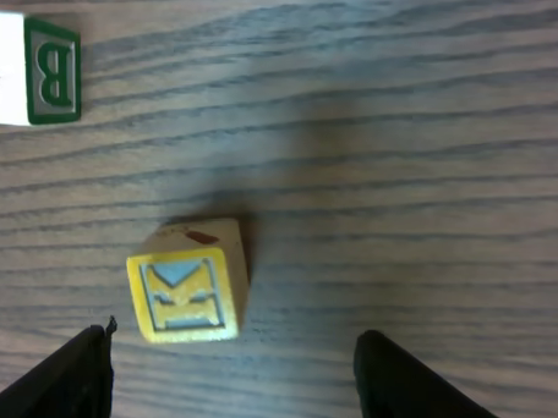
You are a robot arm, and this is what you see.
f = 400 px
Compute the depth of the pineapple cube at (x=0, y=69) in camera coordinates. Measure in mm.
99 mm

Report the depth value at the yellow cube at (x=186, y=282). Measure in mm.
113 mm

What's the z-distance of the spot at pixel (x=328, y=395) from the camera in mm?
156 mm

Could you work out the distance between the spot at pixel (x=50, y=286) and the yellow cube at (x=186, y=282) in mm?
73 mm

